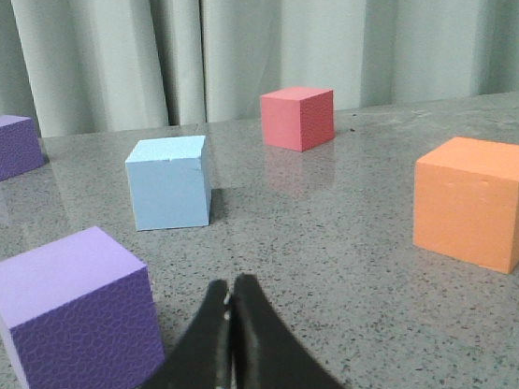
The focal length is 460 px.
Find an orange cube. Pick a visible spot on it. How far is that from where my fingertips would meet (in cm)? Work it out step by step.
Where the fingertips would meet: at (240, 313), depth ≈ 11.7 cm
Orange cube: at (472, 202), depth ≈ 27.8 cm
Ahead = object depth − fingertip depth = 27.8 − 11.7 = 16.1 cm
Right of the fingertips ≈ 14.3 cm
Down from the fingertips ≈ -2.2 cm
Total distance = √(ahead² + right² + down²) = √(16.1² + 14.3² + (-2.2)²) = 21.6 cm
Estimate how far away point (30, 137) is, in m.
0.555
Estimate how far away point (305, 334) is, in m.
0.249
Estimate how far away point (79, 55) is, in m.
0.697
